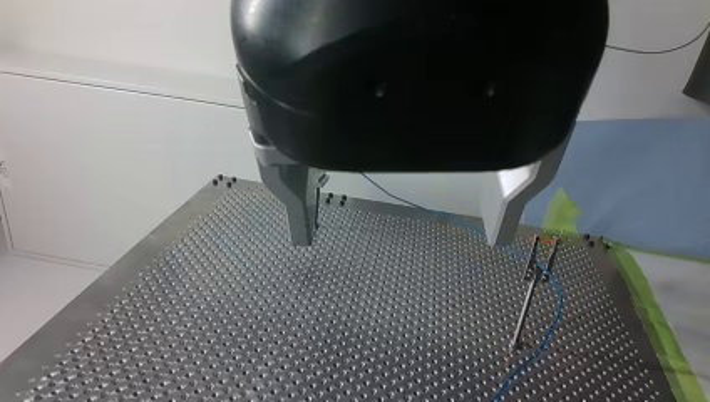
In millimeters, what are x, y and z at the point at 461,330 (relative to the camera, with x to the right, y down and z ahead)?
(141, 159, 713)

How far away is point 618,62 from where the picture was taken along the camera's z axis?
1471 millimetres

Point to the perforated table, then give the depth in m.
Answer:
(208,334), 0.647 m

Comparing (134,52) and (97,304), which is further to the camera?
(134,52)

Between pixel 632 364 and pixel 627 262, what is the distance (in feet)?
1.039

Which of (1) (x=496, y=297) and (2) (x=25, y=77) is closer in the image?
(1) (x=496, y=297)

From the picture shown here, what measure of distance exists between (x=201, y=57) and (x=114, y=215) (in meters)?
0.615

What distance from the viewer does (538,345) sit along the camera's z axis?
0.700m

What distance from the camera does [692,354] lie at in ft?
2.387

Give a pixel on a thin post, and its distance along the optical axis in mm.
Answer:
(524, 305), 673 mm

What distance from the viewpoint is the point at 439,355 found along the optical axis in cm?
66.0

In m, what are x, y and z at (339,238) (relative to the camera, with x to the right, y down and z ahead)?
(-0.039, 0.039, 0.909)

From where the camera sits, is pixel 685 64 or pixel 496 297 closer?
pixel 496 297

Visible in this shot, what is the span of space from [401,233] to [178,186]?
0.987 metres

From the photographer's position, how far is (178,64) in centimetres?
175.3

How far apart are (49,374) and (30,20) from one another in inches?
65.85

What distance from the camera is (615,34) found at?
4.729 ft

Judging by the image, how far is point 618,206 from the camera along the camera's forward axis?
1.219 metres

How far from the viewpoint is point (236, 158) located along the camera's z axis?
62.54 inches
